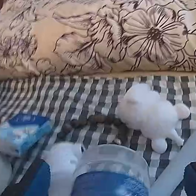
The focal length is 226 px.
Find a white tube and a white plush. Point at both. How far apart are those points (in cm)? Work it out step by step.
White tube: at (191, 147), depth ≈ 21.1 cm
White plush: at (151, 114), depth ≈ 22.5 cm
Gap across the image ≈ 5.0 cm
Depth gap = 22.5 - 21.1 = 1.4 cm
Distance = √(gap across the image² + depth gap²) = √(5.0² + 1.4²) = 5.2 cm
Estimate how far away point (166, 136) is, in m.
0.23
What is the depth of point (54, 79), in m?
0.35
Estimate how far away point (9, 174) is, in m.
0.24
